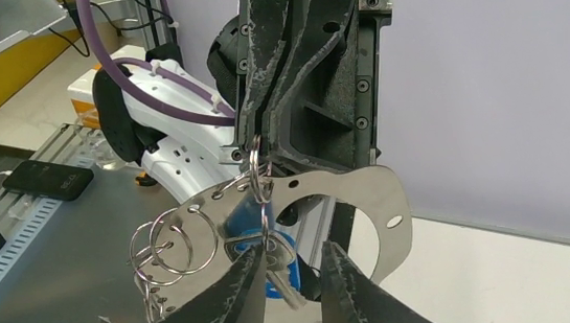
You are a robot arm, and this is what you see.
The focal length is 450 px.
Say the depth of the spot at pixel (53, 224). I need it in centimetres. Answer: 75.4
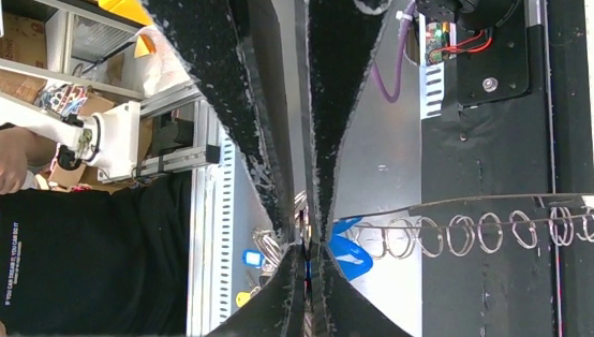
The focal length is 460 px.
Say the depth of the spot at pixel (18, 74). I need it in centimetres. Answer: 242.2
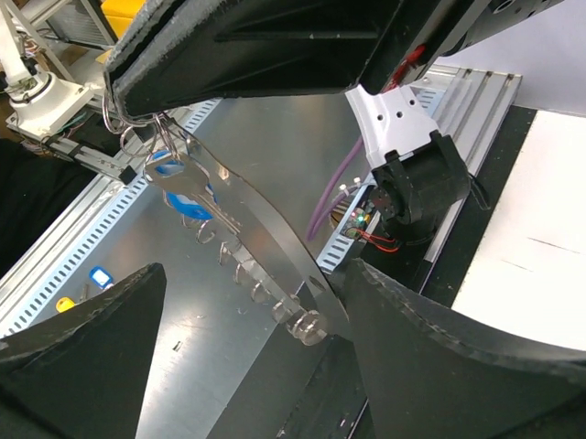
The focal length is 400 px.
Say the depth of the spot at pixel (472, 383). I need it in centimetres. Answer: 6.7
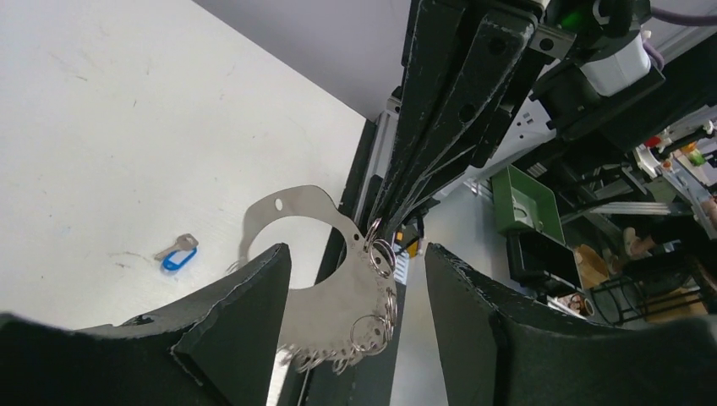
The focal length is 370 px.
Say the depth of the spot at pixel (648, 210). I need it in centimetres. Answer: 259.1
